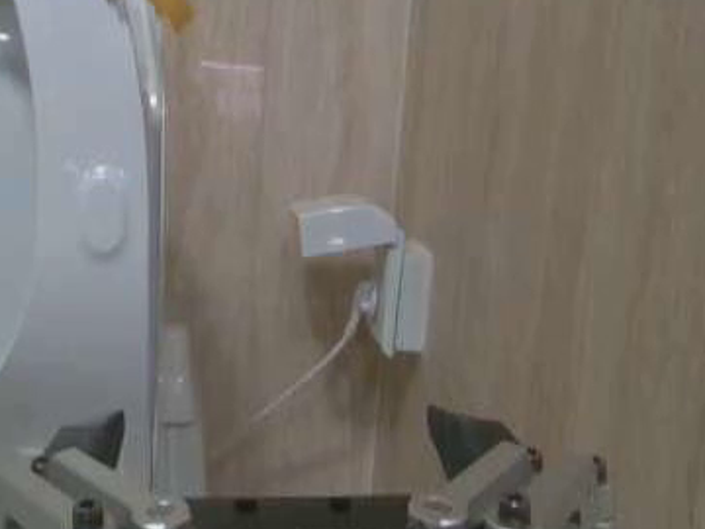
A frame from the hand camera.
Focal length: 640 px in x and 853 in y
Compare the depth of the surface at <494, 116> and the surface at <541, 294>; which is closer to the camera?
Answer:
The surface at <541, 294>, by the look of it.
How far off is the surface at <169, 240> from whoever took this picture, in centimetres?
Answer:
Depth: 82 cm.
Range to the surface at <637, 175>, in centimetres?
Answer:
It's 47 cm away.
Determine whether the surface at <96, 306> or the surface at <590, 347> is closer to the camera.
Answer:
That's the surface at <96, 306>.
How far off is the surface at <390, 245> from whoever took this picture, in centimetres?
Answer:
That's 76 cm.
